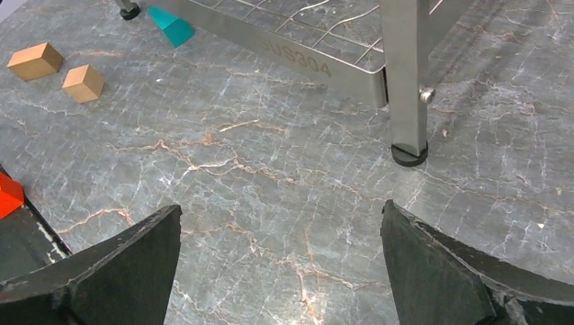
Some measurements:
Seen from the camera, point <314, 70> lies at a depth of twenty-five centimetres.
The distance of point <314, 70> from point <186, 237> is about fifteen centimetres.
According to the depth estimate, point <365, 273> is twenty-three centimetres from the camera.
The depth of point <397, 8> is seventeen centimetres.
